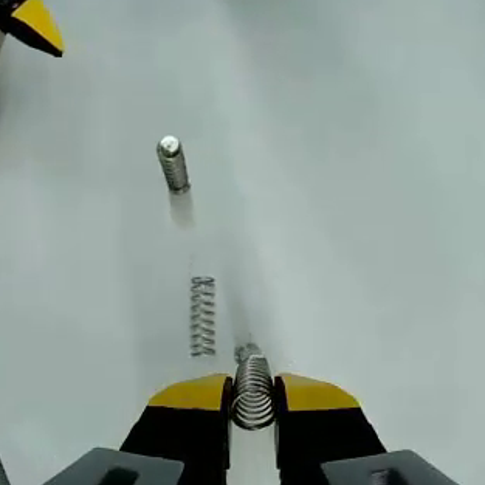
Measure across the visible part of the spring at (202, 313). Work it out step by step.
True size ~ 5.3 cm
Edges: (202, 276), (202, 355)
Apparent size = 355 - 276 = 79 px
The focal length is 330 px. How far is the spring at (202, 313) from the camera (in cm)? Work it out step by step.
Distance = focal length * true size / apparent size = 330 * 5.3 / 79 = 22.1 cm
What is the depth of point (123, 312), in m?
0.208
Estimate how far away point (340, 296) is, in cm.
22.2
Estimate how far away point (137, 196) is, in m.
0.233
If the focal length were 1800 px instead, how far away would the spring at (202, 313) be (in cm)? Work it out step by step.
Distance = focal length * true size / apparent size = 1800 * 5.3 / 79 = 120.8 cm
